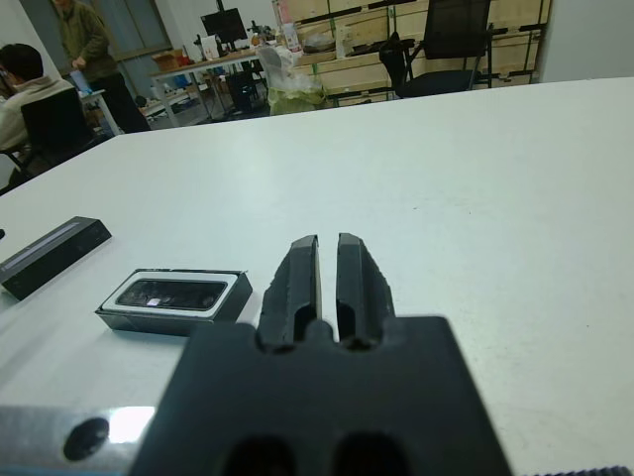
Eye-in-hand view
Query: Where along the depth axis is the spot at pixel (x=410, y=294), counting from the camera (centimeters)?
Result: 20.6 centimeters
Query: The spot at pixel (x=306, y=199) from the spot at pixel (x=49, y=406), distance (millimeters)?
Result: 276 millimeters
